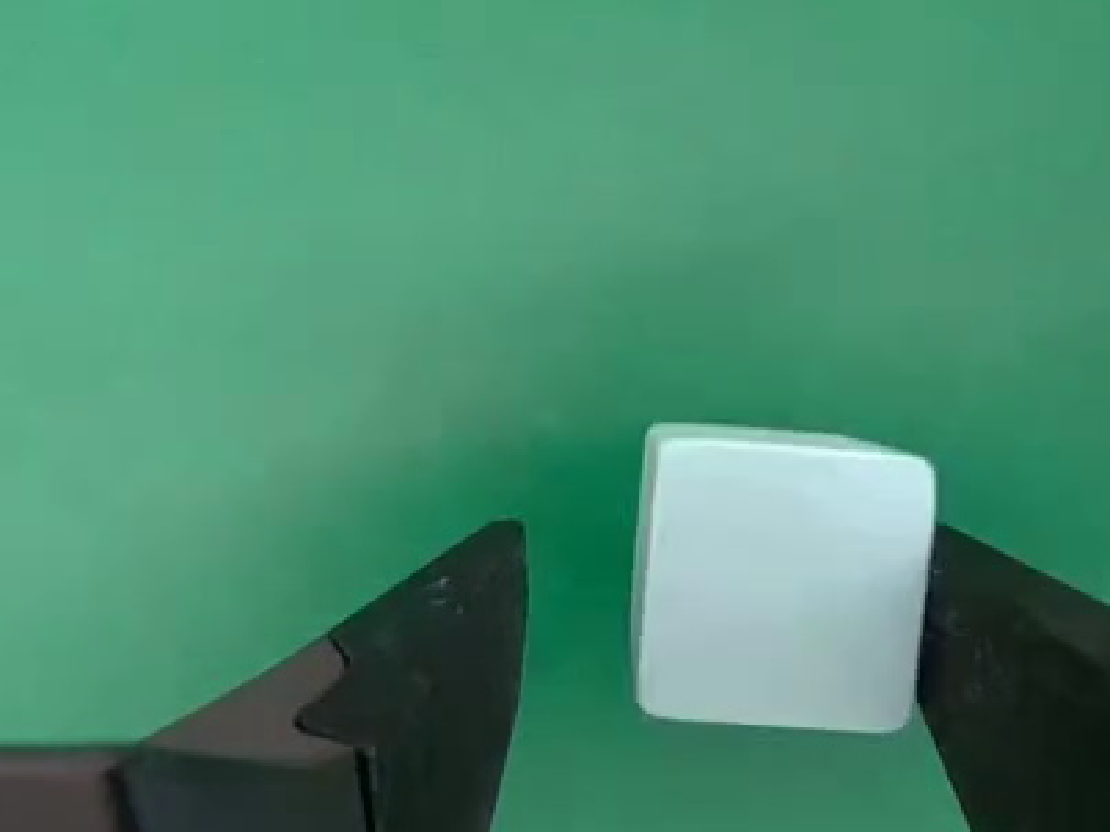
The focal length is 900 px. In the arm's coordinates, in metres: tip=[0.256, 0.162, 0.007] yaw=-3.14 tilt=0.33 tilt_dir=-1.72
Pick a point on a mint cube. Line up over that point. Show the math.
Mint cube: pixel (786, 582)
Where the gripper would land: (706, 569)
Error right in the picture ≈ 0.007 m
Error up in the picture ≈ 0.001 m
Picture right, in the arm's axes = (cos(yaw), sin(yaw)) = (cos(-3.14), sin(-3.14)) = (-1.000, -0.002)
Picture up, in the arm's axes = (-sin(yaw), cos(yaw)) = (0.002, -1.000)
Move = error right × picture right + error up × picture up = 0.007 × (-1.000, -0.002) + 0.001 × (0.002, -1.000) = (-0.007, -0.001) m
Target = tip + move = (0.256, 0.162) + (-0.007, -0.001) = (0.249, 0.161) m
Length of the move = √((-0.007)² + (-0.001)²) = 0.007 m
Lined up before moving (within 0.02 m)? 0.007 < 0.02, so yes
